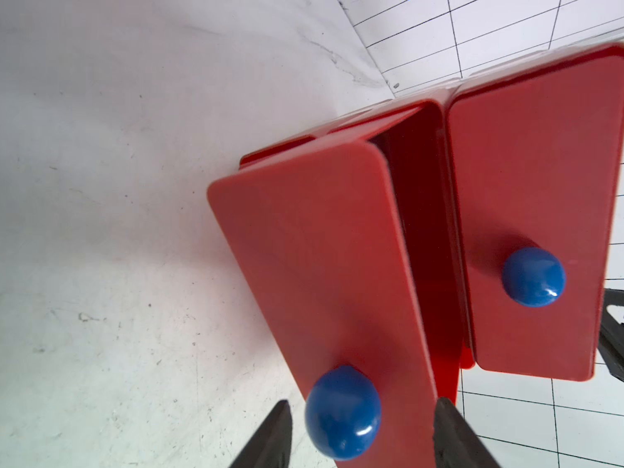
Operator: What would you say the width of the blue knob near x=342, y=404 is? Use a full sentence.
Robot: The true width of the blue knob near x=342, y=404 is 2.8 centimeters.
